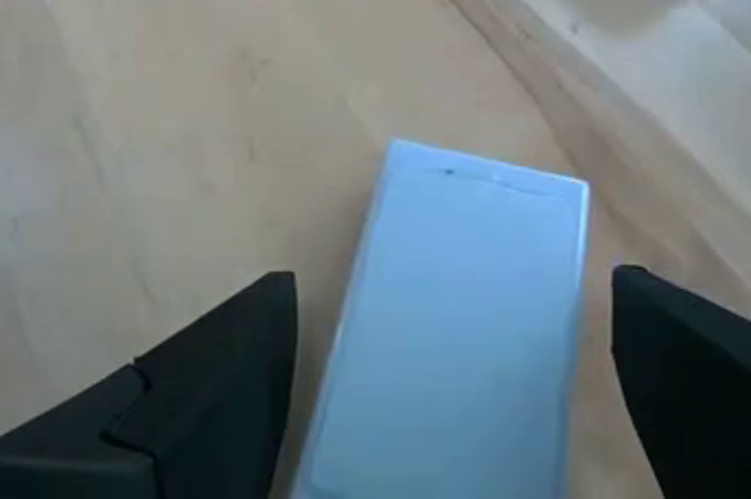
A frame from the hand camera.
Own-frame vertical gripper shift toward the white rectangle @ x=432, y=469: down
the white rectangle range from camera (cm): 9
